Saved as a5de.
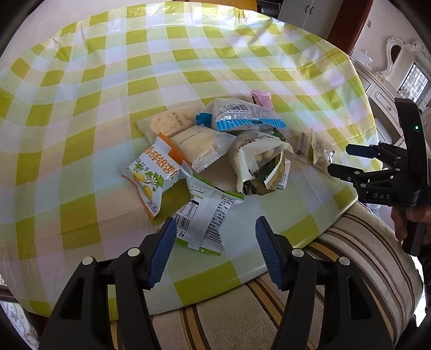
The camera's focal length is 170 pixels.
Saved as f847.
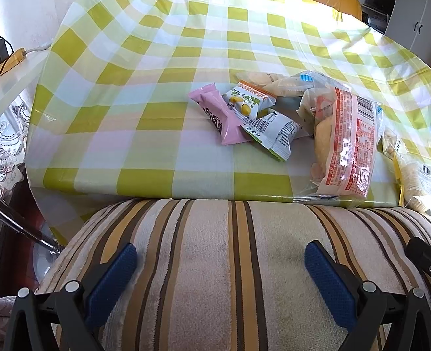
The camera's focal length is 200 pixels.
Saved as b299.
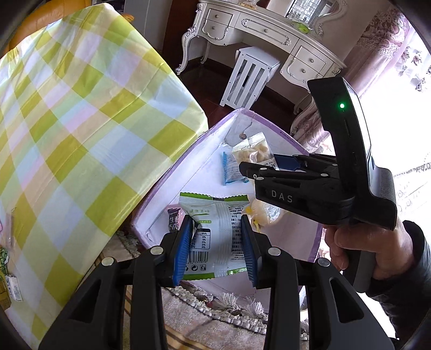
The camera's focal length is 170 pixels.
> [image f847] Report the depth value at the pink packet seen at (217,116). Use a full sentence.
From where the picture was taken, the pink packet seen at (217,116) is about 0.218 metres away.
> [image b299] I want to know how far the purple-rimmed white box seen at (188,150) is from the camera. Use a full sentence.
From the lens, the purple-rimmed white box seen at (188,150) is about 0.233 metres away.
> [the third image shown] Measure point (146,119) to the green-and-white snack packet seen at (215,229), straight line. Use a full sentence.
The vector from point (146,119) to the green-and-white snack packet seen at (215,229) has a length of 0.181 metres.
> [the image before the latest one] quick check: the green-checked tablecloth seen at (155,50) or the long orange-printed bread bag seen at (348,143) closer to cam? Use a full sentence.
Of the green-checked tablecloth seen at (155,50) and the long orange-printed bread bag seen at (348,143), the lower depth value goes to the long orange-printed bread bag.
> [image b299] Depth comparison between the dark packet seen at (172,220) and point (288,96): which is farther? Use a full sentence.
Of the dark packet seen at (172,220) and point (288,96), the one with the larger depth is point (288,96).
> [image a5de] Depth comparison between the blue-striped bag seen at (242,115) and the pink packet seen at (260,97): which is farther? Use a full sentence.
Ranking the blue-striped bag seen at (242,115) and the pink packet seen at (260,97) by depth, the farther comes out as the pink packet.
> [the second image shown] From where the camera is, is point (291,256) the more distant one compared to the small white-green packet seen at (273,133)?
no
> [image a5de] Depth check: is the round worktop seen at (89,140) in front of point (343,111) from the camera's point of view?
yes
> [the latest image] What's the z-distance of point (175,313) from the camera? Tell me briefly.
The distance between the lens and point (175,313) is 0.100 metres.
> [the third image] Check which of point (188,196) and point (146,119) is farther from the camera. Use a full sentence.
Measured from the camera, the farther of point (188,196) and point (146,119) is point (146,119).
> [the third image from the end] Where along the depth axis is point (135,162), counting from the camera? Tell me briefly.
In camera coordinates, point (135,162) has a depth of 0.144 metres.
